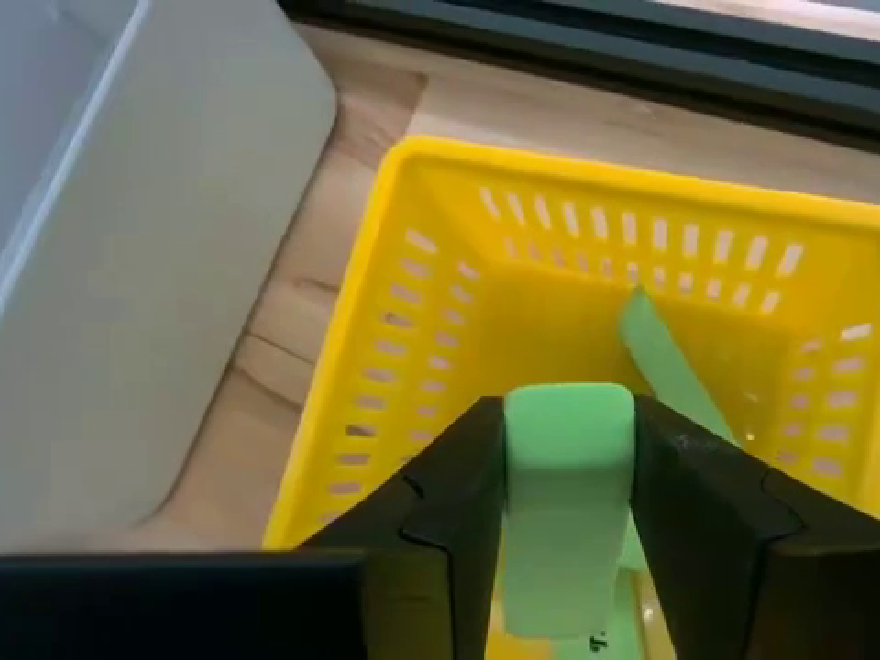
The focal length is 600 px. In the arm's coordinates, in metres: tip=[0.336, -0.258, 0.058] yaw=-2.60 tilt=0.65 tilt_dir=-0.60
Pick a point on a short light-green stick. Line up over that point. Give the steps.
Short light-green stick: at (567, 461)
Spot straight below the gripper: (575, 426)
Gap right in the image ≈ 0.002 m
Gap up in the image ≈ -0.006 m
Image right, in the arm's axes = (cos(yaw), sin(yaw)) = (cos(-2.60), sin(-2.60)) = (-0.857, -0.516)
Image up, in the arm's axes = (-sin(yaw), cos(yaw)) = (0.516, -0.857)
Move = gap right · image right + gap up · image up = 0.002 · (-0.857, -0.516) + (-0.006) · (0.516, -0.857) = (-0.005, 0.004) m
Goal = tip + move = (0.336, -0.258) + (-0.005, 0.004) = (0.331, -0.254) m
Distance to move = √((-0.005)² + 0.004²) = 0.006 m
Lined up before moving (within 0.02 m)? 0.006 < 0.02, so yes
